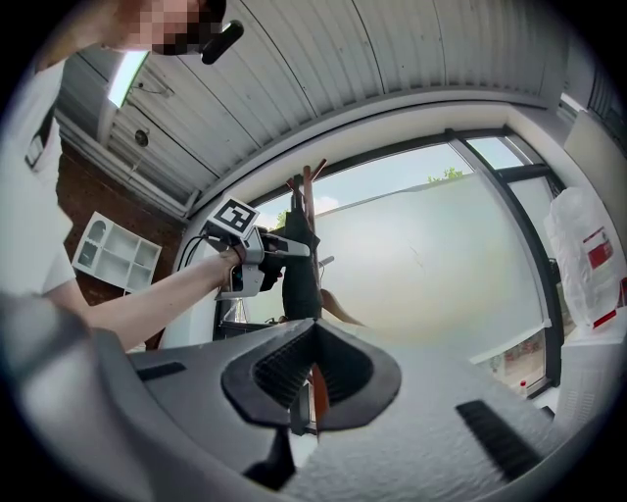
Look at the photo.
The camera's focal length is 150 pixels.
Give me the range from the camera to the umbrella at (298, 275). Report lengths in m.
0.272 meters
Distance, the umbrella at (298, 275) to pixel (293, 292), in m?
0.034 meters
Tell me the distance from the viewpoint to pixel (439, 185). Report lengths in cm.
84.9 centimeters
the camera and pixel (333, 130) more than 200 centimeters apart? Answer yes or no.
No
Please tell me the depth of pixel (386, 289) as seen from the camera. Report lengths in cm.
81.1 centimeters
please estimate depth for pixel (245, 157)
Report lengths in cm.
151.4 centimeters
